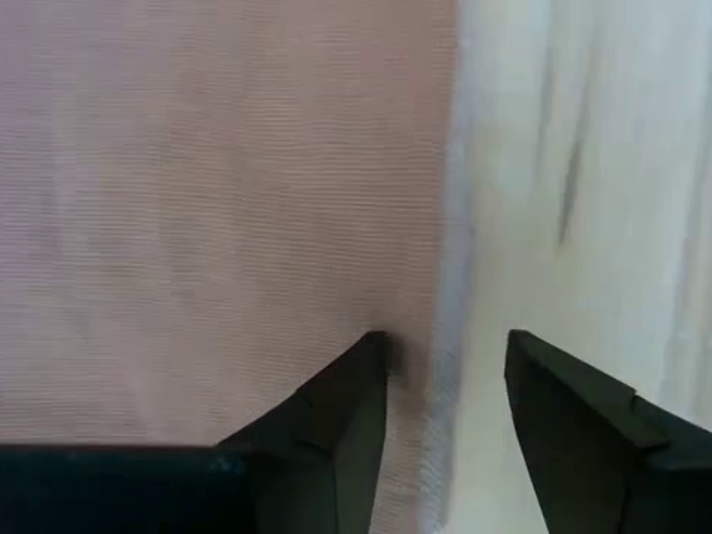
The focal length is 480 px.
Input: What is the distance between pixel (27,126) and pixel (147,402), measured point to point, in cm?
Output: 7.7 centimetres or so.
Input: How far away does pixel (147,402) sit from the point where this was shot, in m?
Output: Close to 0.131 metres.
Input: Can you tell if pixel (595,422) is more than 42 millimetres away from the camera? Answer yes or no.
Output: Yes.
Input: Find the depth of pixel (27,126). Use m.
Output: About 0.126 metres.
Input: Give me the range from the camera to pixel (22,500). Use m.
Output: Roughly 0.039 metres.
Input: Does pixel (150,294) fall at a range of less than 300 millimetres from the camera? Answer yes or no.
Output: Yes.
